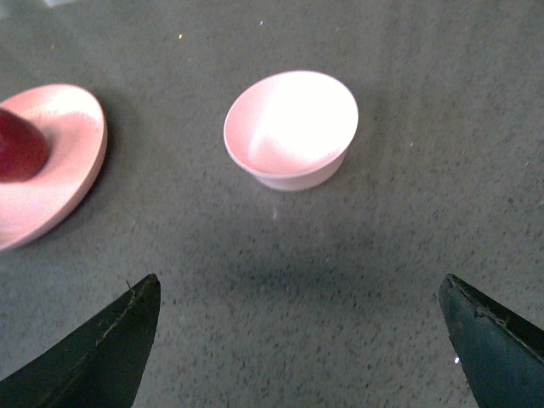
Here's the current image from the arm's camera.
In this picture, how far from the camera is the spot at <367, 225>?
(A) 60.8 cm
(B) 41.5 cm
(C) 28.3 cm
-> C
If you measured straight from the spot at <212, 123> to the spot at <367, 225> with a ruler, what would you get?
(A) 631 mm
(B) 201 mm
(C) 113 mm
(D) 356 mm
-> B
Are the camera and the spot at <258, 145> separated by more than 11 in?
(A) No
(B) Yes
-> B
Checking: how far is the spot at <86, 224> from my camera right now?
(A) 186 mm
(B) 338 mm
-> B
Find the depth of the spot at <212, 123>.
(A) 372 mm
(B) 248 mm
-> A
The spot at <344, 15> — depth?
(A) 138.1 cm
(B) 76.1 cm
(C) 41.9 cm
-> C
